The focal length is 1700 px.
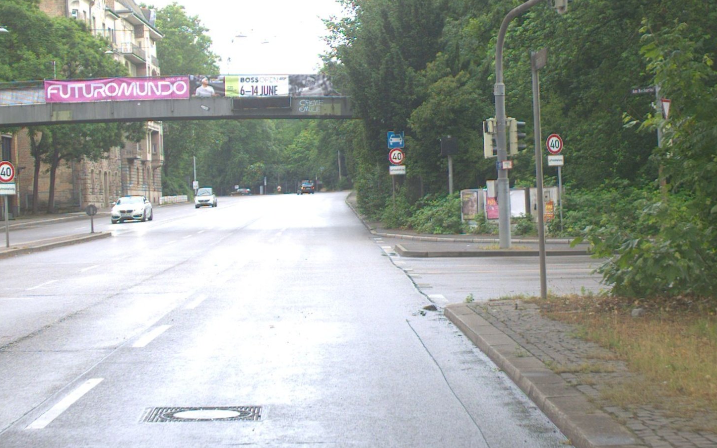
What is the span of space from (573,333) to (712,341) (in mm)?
1905

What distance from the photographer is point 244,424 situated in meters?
11.5

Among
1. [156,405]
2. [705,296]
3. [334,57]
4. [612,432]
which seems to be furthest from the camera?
[334,57]

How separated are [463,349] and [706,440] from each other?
694 centimetres

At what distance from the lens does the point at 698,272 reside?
1790 centimetres

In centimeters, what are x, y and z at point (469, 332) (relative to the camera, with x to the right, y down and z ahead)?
(120, 116, 1836)

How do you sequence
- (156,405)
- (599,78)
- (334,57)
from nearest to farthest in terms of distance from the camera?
(156,405) → (599,78) → (334,57)

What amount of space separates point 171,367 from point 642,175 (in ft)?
138

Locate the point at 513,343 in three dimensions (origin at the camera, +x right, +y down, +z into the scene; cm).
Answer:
(146, 111, 1598)

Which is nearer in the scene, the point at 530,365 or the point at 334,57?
the point at 530,365

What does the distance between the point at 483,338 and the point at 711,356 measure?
378 centimetres

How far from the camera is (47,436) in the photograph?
10.8 meters

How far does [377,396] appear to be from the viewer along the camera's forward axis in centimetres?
1282

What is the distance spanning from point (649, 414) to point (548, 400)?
147 cm

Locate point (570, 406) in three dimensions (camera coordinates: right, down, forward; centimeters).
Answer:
(140, 120, 1130)

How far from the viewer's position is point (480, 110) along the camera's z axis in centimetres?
5968

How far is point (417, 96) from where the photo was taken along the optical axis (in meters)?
59.5

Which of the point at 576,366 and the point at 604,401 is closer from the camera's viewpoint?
the point at 604,401

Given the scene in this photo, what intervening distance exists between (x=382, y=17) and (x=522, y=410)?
185ft

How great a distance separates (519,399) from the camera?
12310 millimetres

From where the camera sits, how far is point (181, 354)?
16.3m

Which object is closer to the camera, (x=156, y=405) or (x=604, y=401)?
(x=604, y=401)

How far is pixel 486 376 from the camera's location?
13981 millimetres
